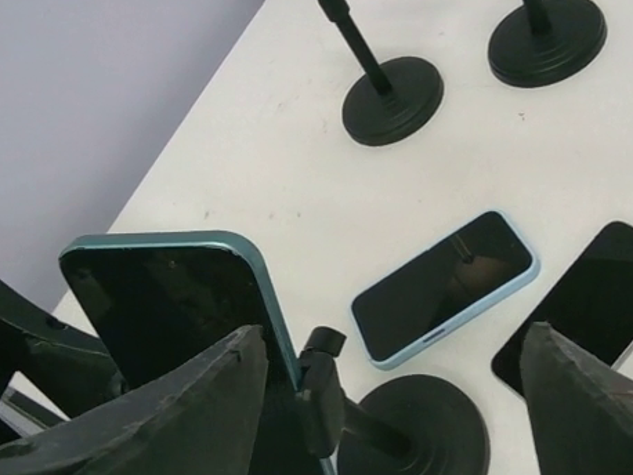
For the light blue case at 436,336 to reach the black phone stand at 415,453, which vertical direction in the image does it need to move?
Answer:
Down
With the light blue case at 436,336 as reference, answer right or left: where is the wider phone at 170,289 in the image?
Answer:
Left
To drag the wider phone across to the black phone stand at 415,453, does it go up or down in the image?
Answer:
Down
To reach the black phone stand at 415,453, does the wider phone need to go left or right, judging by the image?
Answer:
Right
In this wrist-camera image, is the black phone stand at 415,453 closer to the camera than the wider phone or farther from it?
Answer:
Farther
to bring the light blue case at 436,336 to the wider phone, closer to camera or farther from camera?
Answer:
Closer
